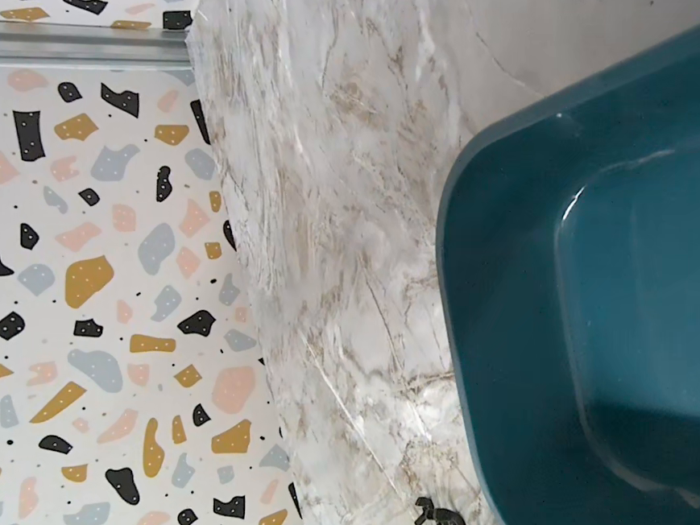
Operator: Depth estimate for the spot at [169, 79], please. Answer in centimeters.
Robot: 79.0
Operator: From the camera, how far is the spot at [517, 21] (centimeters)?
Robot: 24.9
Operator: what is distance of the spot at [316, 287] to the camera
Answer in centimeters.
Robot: 52.3
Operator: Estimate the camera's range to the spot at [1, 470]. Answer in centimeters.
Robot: 67.8
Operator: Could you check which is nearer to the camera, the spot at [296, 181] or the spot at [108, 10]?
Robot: spot at [296, 181]
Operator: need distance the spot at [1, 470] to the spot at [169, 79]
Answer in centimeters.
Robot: 47.3
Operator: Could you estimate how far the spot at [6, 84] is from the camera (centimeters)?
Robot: 72.3
